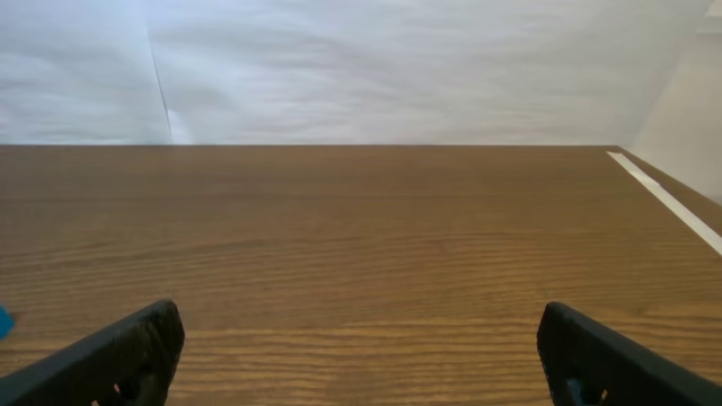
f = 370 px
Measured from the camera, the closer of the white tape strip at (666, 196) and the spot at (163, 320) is the spot at (163, 320).
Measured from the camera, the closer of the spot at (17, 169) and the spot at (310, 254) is the spot at (310, 254).
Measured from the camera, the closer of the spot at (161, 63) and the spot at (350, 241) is the spot at (350, 241).
